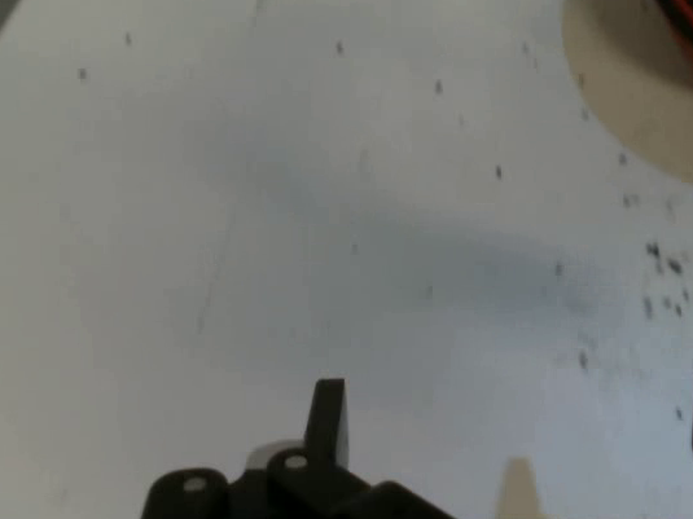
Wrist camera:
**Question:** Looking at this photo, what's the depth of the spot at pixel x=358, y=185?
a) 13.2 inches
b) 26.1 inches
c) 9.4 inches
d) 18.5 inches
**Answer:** a

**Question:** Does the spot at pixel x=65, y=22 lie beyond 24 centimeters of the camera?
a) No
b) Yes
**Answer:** b

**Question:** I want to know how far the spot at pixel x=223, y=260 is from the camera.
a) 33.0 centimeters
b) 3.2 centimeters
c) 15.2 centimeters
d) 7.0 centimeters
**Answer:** a

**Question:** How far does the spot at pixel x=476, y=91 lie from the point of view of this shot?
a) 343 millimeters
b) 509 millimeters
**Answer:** a

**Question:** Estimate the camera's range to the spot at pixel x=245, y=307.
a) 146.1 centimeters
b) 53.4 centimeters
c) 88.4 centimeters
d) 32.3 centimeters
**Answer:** d

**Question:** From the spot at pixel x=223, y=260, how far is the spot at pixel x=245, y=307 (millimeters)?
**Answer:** 23 millimeters

